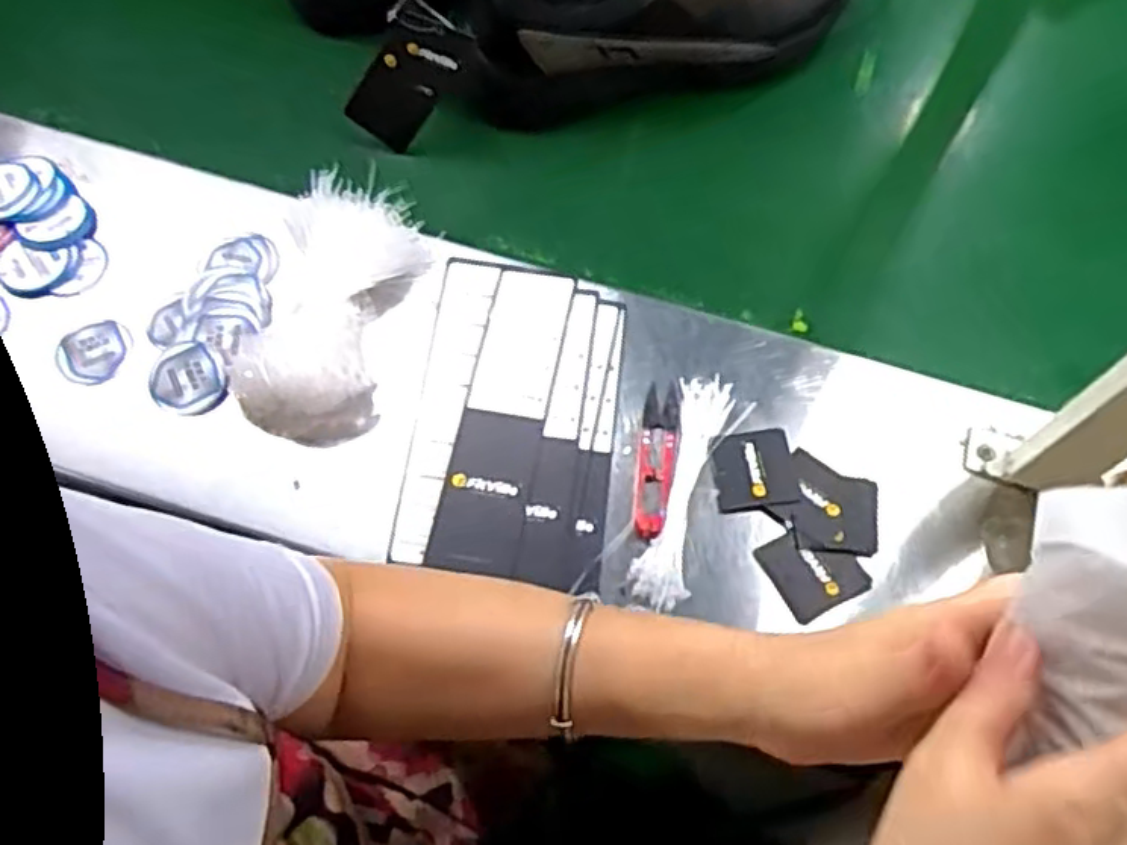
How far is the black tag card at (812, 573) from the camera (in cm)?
55.3
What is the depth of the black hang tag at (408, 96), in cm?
67.7
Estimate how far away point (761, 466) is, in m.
0.574
